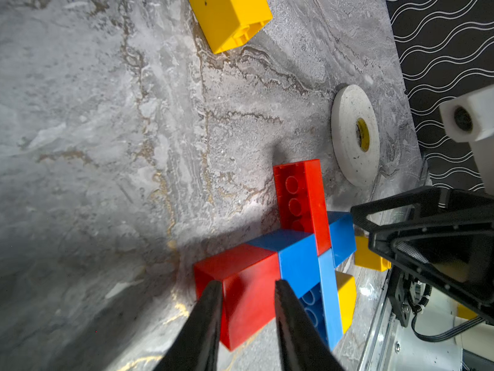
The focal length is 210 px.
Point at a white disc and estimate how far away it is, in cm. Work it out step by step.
Location: (354, 128)
Edges: (351, 85), (359, 186)
Span in the image = sqrt((359 - 351)^2 + (186 - 85)^2) = 101 px
True span: about 11.7 cm
Depth = focal length * true span / span in the image = 210 * 11.7 / 101 = 24.3 cm
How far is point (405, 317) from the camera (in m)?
0.31
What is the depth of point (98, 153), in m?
0.10
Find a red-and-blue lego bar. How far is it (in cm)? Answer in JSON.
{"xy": [297, 254], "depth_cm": 13.1}
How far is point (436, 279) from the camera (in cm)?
13.7
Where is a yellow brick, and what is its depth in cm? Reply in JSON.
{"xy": [346, 283], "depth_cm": 16.9}
